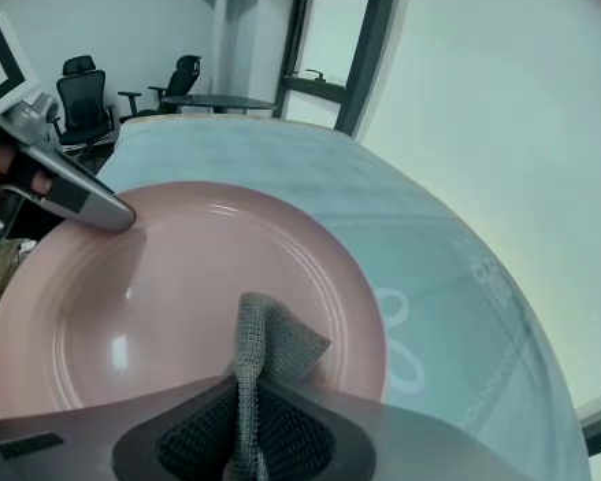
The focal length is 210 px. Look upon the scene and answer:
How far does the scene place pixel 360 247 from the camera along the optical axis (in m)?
0.250

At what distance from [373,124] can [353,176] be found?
0.870 meters

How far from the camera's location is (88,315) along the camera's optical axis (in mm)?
89

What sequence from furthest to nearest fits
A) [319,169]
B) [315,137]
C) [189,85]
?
[189,85], [315,137], [319,169]

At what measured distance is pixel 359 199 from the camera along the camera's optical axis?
0.351 metres

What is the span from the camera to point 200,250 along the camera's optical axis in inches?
6.59

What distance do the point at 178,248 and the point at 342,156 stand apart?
1.549ft

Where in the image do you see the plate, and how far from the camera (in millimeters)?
[154,295], 125 millimeters

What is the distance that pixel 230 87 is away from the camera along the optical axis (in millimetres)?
1883

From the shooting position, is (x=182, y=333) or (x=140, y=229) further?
(x=140, y=229)

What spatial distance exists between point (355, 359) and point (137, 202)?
0.225 meters

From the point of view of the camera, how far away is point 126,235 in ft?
0.469

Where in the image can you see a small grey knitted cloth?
(262, 351)

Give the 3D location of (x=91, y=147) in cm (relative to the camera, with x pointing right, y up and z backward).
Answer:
(-197.2, 104.9, -135.0)

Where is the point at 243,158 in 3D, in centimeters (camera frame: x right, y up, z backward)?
(-9.5, 14.7, -34.9)

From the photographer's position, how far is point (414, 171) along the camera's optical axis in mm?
918

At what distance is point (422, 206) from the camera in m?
0.448

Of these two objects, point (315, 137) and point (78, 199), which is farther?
point (315, 137)

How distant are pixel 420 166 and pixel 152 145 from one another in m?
0.987
